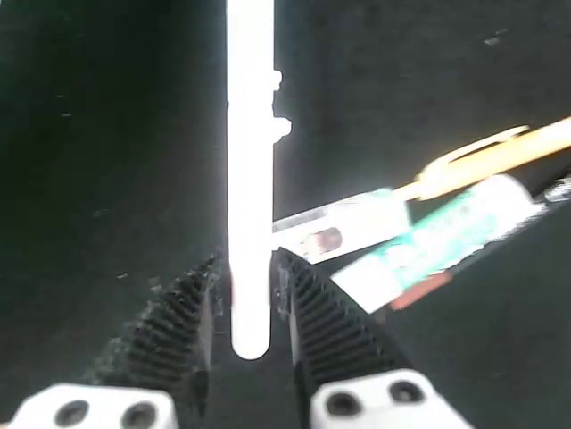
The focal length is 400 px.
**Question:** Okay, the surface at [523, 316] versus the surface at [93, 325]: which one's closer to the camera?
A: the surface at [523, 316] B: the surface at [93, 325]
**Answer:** B

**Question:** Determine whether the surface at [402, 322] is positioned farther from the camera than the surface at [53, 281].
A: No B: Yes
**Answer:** B

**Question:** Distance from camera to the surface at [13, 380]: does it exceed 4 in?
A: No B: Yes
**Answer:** B

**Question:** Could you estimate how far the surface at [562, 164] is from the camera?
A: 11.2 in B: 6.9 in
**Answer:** B

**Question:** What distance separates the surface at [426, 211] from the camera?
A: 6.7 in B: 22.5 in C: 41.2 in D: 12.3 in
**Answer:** A

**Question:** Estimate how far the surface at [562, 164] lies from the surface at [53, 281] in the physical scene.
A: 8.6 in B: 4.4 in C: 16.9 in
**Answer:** A

